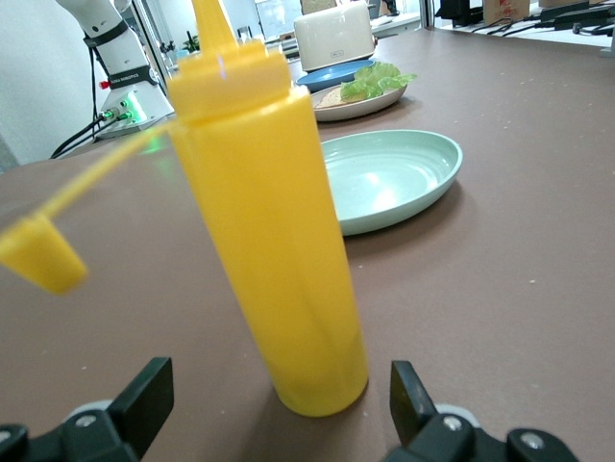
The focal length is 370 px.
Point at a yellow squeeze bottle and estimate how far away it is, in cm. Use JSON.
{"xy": [244, 134], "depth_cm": 10.2}
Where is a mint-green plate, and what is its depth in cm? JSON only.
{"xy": [387, 173], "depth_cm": 36.6}
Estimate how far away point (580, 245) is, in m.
0.22
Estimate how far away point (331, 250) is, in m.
0.13
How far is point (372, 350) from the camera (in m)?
0.19
